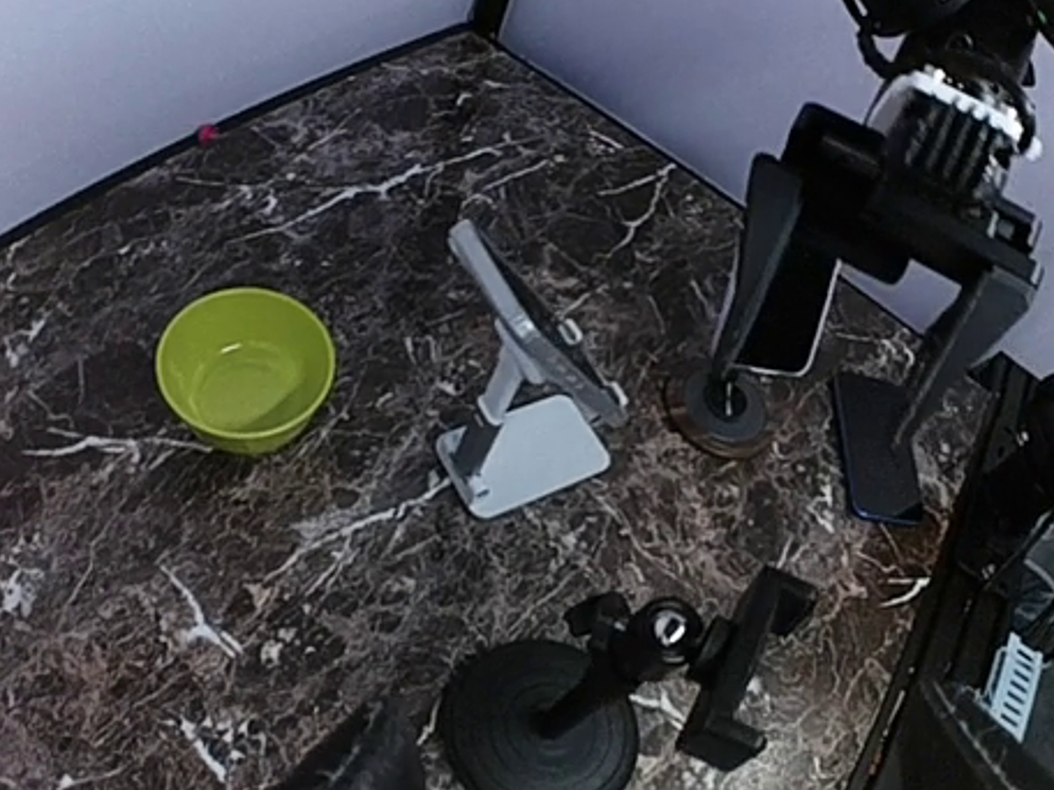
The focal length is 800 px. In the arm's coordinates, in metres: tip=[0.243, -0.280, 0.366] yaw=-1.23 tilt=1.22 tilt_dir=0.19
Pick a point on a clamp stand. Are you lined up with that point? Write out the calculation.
Clamp stand: pixel (539, 733)
Spot straight below the gripper: below the image
Error right in the image ≈ 0.065 m
Error up in the image ≈ 0.084 m
Image right, in the arm's axes = (cos(yaw), sin(yaw)) = (cos(-1.23), sin(-1.23)) = (0.334, -0.942)
Image up, in the arm's axes = (-sin(yaw), cos(yaw)) = (0.942, 0.334)
Move = error right * image right + error up * image up = 0.065 * (0.334, -0.942) + 0.084 * (0.942, 0.334) = (0.101, -0.033) m
Target = tip + move = (0.243, -0.280) + (0.101, -0.033) = (0.344, -0.313) m
Length of the move = sqrt(0.101^2 + (-0.033)^2) = 0.106 m
Lined up (within 0.02 m)? 0.106 >= 0.02, so no
